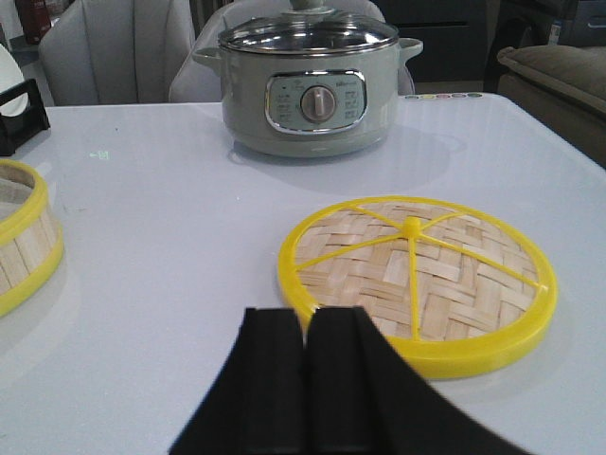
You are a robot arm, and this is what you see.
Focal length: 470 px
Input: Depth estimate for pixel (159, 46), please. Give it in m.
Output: Approximately 1.402 m.
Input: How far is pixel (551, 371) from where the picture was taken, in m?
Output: Maybe 0.310 m.
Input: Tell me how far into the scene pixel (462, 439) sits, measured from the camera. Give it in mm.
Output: Roughly 66 mm from the viewpoint.
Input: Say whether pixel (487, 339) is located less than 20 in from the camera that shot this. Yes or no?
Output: yes
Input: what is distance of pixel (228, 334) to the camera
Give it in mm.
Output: About 348 mm.
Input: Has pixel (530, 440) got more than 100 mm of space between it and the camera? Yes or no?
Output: yes
